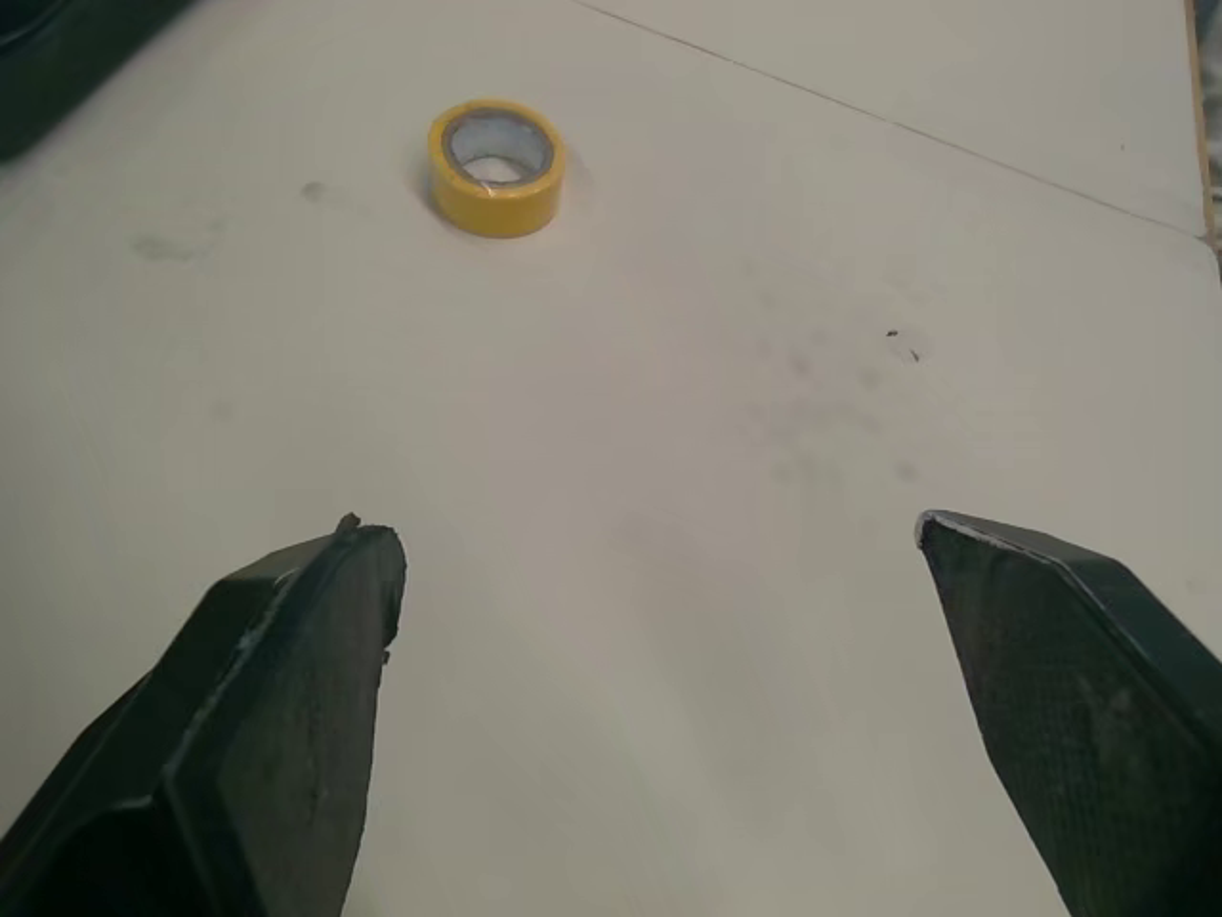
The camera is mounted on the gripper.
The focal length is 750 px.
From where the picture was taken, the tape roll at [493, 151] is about 26.4 cm away.
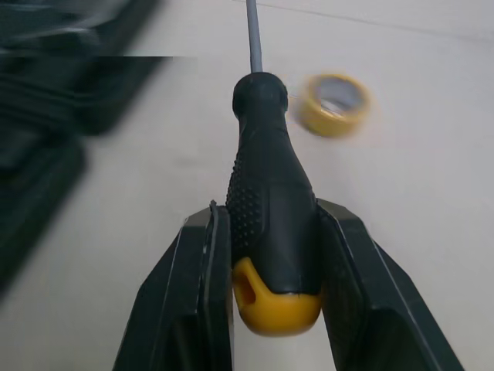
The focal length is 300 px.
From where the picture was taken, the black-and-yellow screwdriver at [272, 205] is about 7.8 cm away.
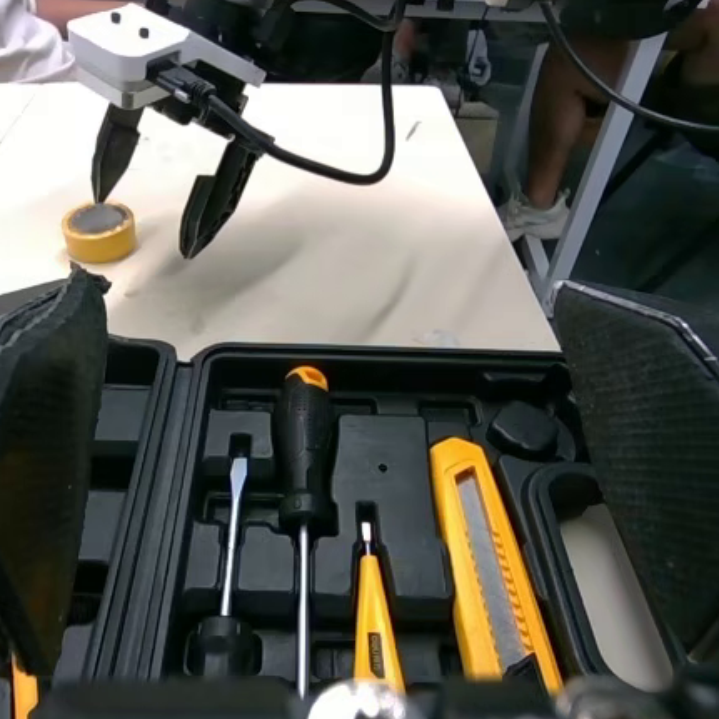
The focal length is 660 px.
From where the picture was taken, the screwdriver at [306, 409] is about 27.4 cm away.
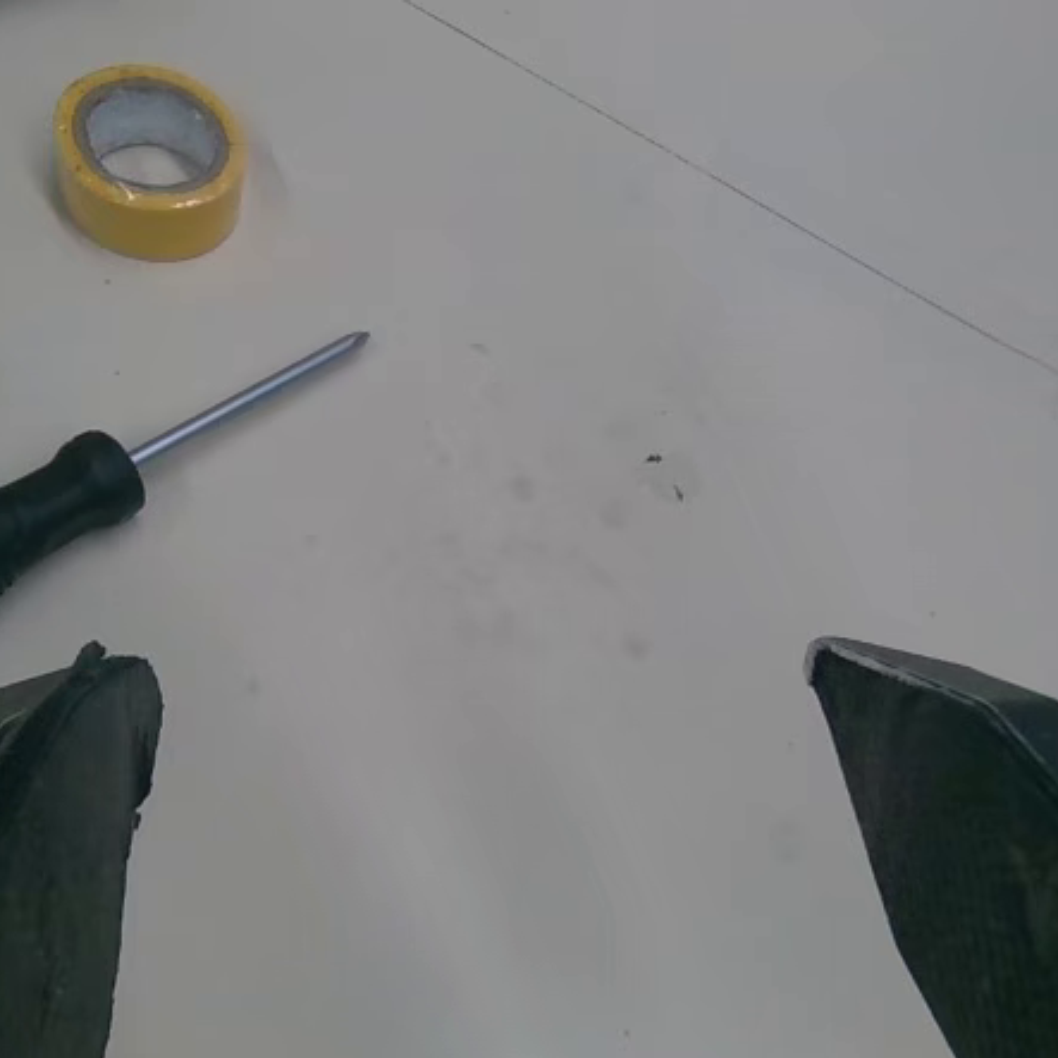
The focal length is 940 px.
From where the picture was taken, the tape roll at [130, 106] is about 24.0 cm away.
